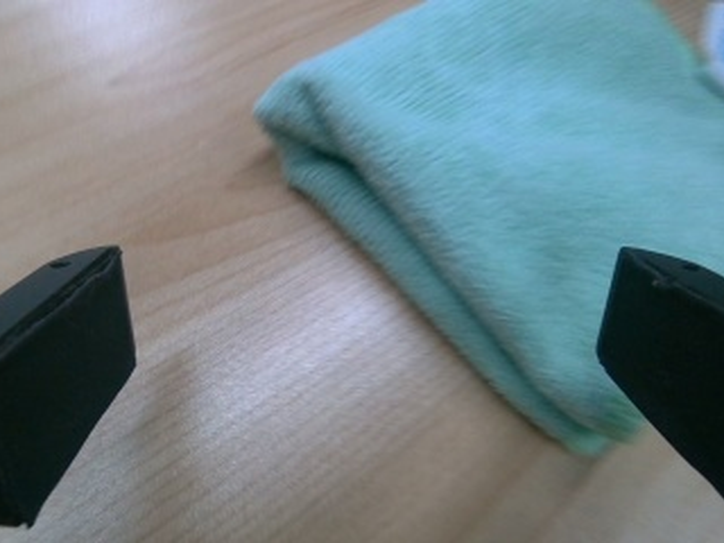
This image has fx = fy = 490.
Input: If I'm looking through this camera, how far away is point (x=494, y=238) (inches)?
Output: Estimated at 4.8 in.
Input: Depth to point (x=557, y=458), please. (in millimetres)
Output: Maybe 117 mm.
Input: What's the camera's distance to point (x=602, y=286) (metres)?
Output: 0.112 m or so.
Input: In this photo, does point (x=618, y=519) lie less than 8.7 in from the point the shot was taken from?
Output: yep
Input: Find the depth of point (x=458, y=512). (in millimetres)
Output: 109 mm or so.
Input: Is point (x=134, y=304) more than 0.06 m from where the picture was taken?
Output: yep
